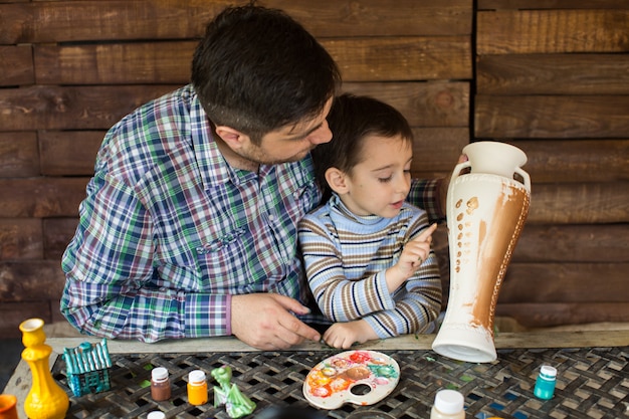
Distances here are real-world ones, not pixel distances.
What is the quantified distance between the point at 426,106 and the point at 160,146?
3.75 ft

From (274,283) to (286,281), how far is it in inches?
1.3

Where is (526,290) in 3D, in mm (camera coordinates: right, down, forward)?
(843, 324, 2551)

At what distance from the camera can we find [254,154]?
4.79 ft

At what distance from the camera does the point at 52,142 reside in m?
2.35

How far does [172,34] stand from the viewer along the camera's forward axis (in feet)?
7.26

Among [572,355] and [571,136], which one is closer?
[572,355]

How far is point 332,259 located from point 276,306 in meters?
0.25

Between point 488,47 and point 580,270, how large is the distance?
97cm

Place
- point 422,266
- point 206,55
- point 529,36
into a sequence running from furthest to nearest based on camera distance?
point 529,36, point 422,266, point 206,55

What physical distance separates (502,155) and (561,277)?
55.7 inches

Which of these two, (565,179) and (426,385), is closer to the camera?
(426,385)

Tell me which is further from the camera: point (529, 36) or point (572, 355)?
point (529, 36)

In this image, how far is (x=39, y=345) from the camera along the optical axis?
3.47 ft

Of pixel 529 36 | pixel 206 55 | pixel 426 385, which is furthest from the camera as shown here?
pixel 529 36

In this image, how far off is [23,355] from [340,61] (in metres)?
1.51

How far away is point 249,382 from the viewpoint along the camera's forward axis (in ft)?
3.82

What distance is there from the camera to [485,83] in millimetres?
2262

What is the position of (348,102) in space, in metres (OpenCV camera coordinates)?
(0.09, -0.27, 1.65)

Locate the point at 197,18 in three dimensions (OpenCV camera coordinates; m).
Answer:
(-0.40, -0.65, 2.19)

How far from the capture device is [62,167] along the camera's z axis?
2371 mm

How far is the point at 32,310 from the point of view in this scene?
256 centimetres

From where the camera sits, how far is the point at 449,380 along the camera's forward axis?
1.16 m
